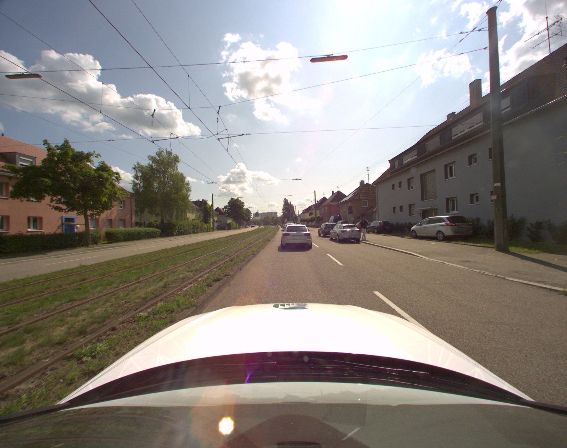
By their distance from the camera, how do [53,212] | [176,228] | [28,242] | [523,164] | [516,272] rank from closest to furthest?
[516,272] < [523,164] < [28,242] < [53,212] < [176,228]

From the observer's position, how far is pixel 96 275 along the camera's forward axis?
6579 mm

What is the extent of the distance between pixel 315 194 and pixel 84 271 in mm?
57924

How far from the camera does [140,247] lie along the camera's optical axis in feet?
63.8

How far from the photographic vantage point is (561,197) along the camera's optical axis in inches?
405

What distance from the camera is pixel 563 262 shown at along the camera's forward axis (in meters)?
6.81

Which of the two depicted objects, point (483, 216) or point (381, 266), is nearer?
point (381, 266)

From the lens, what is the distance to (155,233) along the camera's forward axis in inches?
1280

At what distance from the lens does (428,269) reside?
6.83 m

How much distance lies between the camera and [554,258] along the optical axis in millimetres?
7538

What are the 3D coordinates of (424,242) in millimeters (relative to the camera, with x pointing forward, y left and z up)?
(13593, -8774, -1269)

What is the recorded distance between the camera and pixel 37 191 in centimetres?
1601

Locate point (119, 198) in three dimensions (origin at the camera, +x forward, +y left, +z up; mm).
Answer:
(21542, 17081, 2443)

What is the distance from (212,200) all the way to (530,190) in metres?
59.6

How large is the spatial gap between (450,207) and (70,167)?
3152 centimetres

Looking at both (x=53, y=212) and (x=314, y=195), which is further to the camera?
(x=314, y=195)

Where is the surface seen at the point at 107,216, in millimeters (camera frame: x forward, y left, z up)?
(28667, 24269, 893)

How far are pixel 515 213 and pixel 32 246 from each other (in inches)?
1322

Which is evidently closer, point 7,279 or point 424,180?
point 7,279

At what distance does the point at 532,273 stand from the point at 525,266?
41.8 inches

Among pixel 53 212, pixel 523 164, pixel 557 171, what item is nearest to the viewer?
pixel 557 171

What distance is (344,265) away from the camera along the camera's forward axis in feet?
24.9

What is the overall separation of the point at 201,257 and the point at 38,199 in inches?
937
